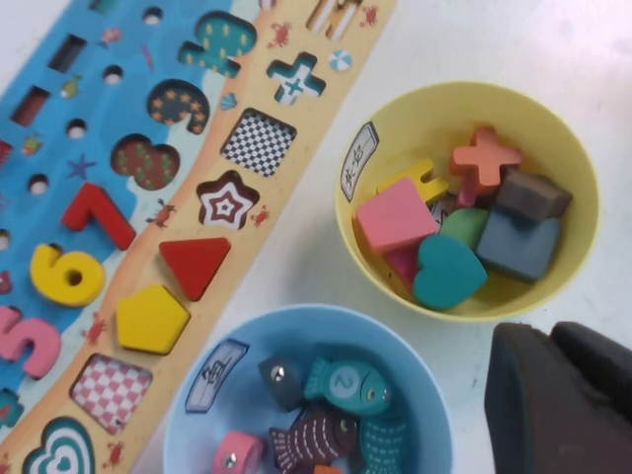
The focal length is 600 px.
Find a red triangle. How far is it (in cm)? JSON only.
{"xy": [194, 266], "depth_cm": 31.0}
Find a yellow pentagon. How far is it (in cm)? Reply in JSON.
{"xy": [150, 319], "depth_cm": 29.9}
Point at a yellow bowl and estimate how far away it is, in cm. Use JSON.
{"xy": [568, 148], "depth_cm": 27.4}
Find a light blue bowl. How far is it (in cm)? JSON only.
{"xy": [247, 330], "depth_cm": 25.8}
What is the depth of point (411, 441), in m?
0.267
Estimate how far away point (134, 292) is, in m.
0.310
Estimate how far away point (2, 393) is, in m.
0.297
